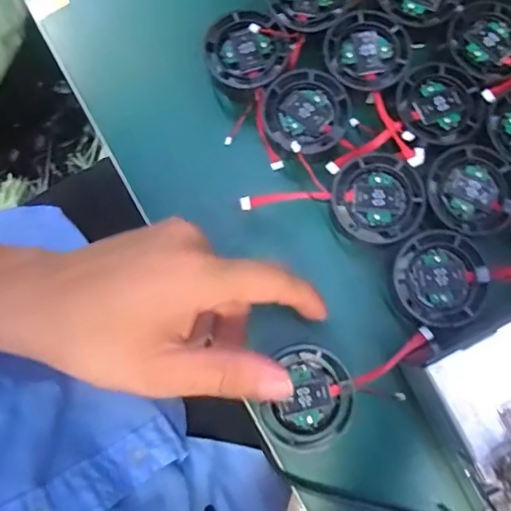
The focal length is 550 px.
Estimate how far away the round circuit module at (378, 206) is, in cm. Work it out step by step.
Endpoints: (330, 201), (427, 201)
Physical size ~ 5.7 cm
Size in pixels = 427 - 330 = 97 px
Distance = focal length * physical size / size in pixels = 550 * 5.7 / 97 = 32.3 cm
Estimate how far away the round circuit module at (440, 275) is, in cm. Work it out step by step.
Endpoints: (435, 230), (435, 332)
Physical size ~ 5.8 cm
Size in pixels = 332 - 230 = 102 px
Distance = focal length * physical size / size in pixels = 550 * 5.8 / 102 = 31.3 cm
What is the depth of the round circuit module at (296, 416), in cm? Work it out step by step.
Endpoints: (306, 344), (306, 449)
Physical size ~ 5.6 cm
Size in pixels = 449 - 344 = 105 px
Distance = focal length * physical size / size in pixels = 550 * 5.6 / 105 = 29.3 cm
